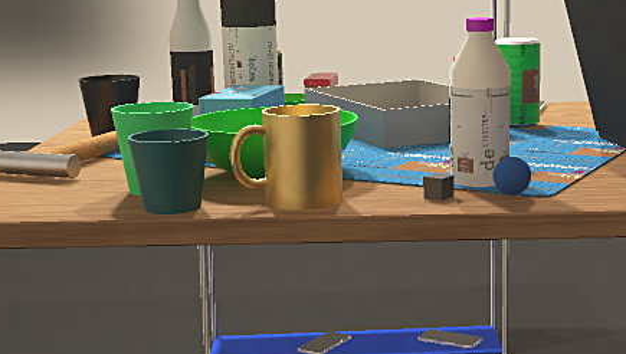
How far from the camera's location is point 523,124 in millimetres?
1554

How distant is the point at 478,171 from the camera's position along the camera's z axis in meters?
1.19

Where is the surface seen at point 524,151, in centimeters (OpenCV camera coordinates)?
(26.5, -3.2, 138.0)

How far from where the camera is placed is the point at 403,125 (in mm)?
1440

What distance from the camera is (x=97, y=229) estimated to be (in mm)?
1110

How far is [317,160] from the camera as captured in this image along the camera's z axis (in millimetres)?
1116

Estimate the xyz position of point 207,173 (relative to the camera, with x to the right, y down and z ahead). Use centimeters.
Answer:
(-12.4, -0.4, 132.3)

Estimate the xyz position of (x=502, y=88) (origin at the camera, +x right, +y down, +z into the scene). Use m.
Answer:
(0.202, -0.095, 1.175)

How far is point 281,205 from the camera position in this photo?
113.0cm

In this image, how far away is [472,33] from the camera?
3.866 feet

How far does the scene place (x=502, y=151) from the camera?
3.901 ft

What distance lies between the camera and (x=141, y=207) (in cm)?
115.7

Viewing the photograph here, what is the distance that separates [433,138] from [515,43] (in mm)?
196
